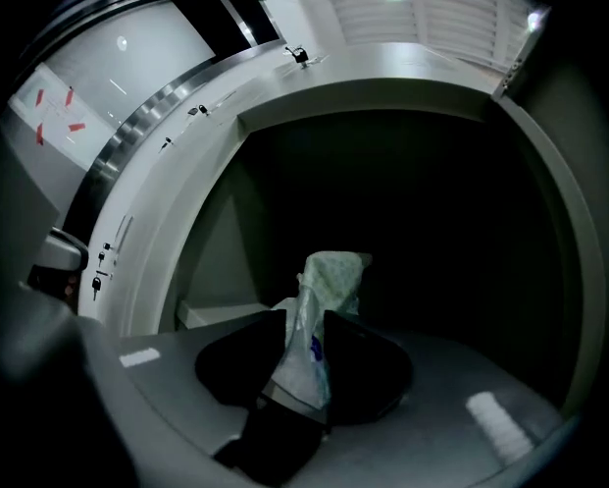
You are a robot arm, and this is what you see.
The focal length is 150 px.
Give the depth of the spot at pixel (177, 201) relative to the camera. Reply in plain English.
About 10.6 cm.

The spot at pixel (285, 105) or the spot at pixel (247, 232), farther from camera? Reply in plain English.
The spot at pixel (247, 232) is farther.

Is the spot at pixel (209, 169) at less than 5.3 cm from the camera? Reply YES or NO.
NO.

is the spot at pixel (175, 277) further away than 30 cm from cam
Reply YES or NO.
NO.

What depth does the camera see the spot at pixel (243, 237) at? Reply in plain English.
Close to 19.6 cm.

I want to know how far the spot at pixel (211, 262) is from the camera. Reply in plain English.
I'd estimate 15.4 cm.

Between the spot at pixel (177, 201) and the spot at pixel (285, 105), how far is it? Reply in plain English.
Just about 13.7 cm.

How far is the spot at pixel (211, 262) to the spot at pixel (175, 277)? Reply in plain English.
Roughly 4.4 cm in a straight line.

